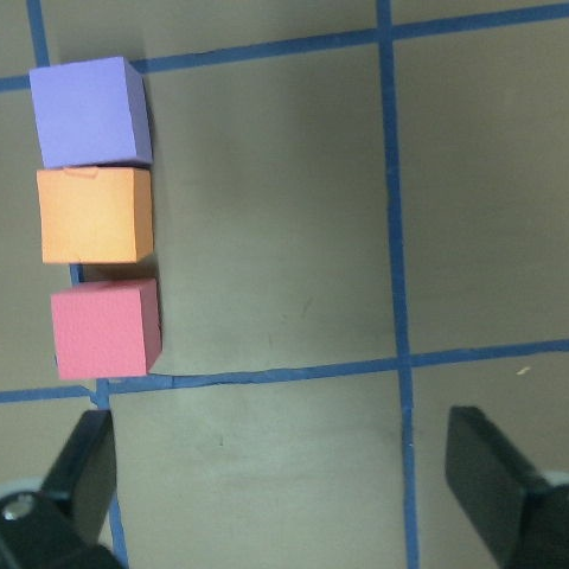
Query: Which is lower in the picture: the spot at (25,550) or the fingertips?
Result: the spot at (25,550)
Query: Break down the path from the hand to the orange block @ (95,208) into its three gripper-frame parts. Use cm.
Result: left by 10.7 cm / up by 4.5 cm / forward by 19.9 cm
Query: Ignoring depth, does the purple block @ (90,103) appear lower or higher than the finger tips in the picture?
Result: higher
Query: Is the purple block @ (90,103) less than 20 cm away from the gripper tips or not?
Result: nope
